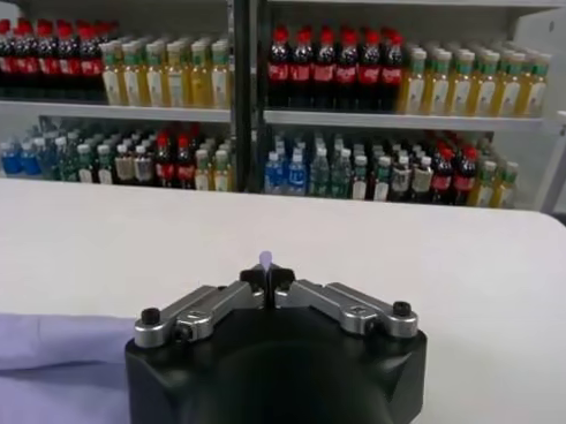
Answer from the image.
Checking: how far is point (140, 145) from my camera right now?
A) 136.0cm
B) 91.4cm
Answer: A) 136.0cm
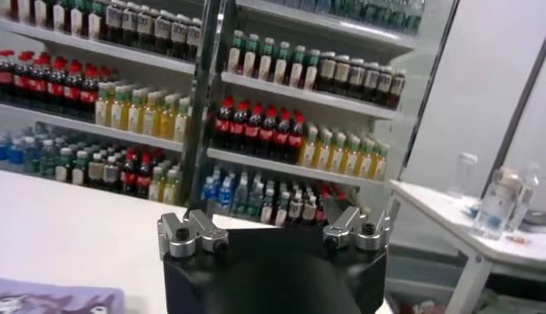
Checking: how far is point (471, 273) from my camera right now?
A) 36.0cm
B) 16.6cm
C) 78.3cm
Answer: C) 78.3cm
